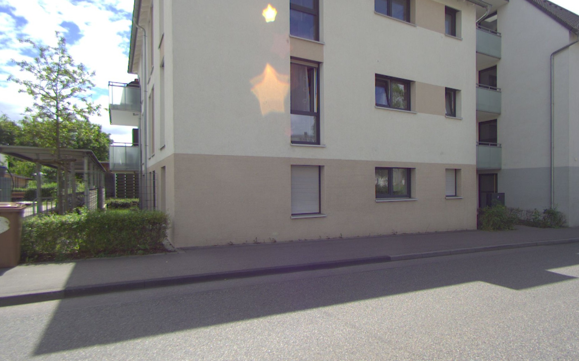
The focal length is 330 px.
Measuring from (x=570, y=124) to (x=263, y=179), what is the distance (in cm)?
1557

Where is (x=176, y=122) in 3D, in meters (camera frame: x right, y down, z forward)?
(-2.57, -1.28, 7.56)

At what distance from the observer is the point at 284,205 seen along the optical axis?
8.85 meters

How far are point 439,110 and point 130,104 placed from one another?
14.1 metres

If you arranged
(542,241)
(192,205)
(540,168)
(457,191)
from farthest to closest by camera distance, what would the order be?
1. (540,168)
2. (457,191)
3. (542,241)
4. (192,205)

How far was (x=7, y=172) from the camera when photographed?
86.6 ft

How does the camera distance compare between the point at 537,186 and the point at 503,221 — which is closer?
the point at 503,221

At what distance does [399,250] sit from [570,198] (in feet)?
42.8

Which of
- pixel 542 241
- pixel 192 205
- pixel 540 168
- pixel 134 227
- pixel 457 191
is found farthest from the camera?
pixel 540 168

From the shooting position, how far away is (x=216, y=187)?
8005 millimetres

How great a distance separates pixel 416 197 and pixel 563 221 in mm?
9167

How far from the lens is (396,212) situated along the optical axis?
10.8 metres

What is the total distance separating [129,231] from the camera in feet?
22.8

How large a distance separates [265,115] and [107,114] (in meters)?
13.5

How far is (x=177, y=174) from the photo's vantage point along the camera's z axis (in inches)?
298

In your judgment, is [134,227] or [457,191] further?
[457,191]

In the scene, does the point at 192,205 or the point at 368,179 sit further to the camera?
the point at 368,179

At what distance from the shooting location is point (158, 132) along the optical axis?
31.7 ft

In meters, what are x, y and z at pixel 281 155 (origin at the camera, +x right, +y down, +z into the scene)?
(-0.20, -0.64, 8.82)

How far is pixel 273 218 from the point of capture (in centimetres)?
866

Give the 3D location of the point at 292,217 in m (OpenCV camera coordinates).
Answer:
(0.09, 0.98, 8.97)

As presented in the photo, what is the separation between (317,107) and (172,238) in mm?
5235

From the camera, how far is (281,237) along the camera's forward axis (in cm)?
880
